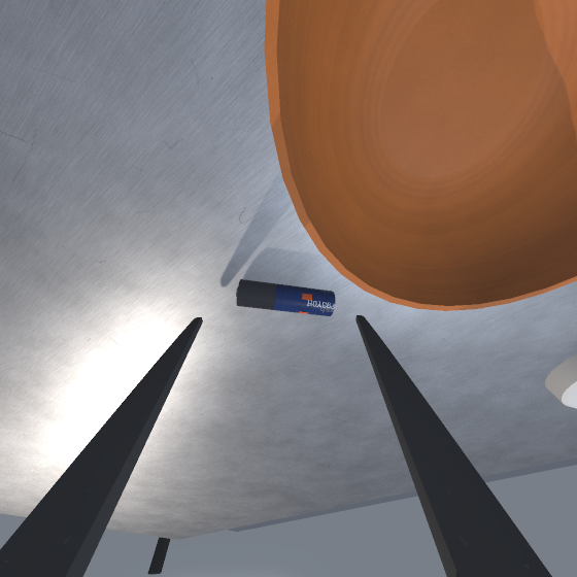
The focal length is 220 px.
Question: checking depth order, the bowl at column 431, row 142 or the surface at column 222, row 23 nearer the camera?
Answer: the surface at column 222, row 23

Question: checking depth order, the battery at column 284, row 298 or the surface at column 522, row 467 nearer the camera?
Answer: the battery at column 284, row 298

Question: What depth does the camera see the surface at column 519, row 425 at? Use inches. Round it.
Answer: 12 inches

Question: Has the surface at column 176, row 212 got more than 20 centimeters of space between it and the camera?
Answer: no

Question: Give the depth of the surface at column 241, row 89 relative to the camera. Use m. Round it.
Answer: 0.10 meters

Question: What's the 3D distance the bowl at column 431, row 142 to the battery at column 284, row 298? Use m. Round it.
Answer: 0.11 meters

